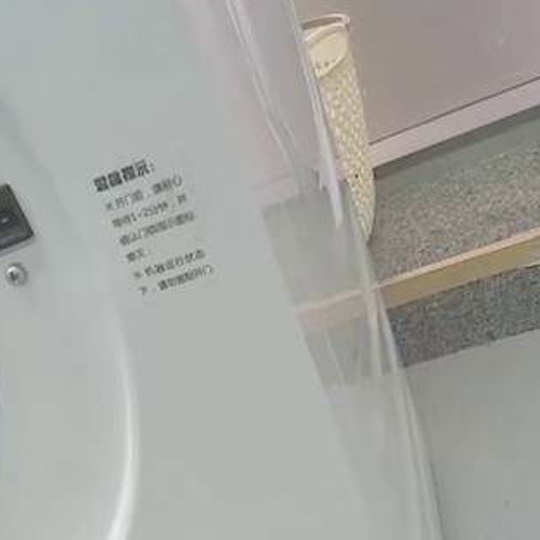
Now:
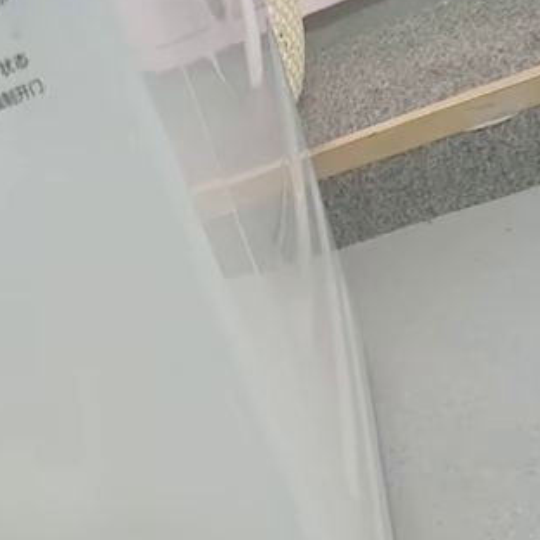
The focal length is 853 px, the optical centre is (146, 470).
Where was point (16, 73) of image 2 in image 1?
[195, 261]
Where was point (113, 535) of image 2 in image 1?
out of view
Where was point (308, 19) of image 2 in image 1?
[378, 170]
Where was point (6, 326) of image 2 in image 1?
[167, 423]
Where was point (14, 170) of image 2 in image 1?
[186, 319]
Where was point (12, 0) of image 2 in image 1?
[198, 218]
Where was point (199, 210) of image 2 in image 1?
[311, 346]
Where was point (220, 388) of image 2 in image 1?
[321, 472]
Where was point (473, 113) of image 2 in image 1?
[525, 250]
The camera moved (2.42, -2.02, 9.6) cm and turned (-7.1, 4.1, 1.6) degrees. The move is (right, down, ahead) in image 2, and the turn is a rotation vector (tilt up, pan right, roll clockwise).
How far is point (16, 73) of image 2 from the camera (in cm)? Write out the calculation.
Same point in image 1: (195, 261)
Lens distortion: small
Corrected for the turn = (195, 261) rotated by (7.1, -4.1, -1.6) degrees = (127, 145)
Shift in x = 127 - 16 = 111 px
Pixels from centre = 127 - 146 = -19 px
Depth = (focal length * move right - pixels from centre * move ahead) / shift = (853 * 2.42 - (-19) * 9.6) / 111 = (2064.26 - (-182.4)) / 111 = 2246.66 / 111 = 20.2 cm
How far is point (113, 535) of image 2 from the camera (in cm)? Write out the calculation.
Same point in image 1: out of view, so can't triangulate
Depth ~ 31.4 cm
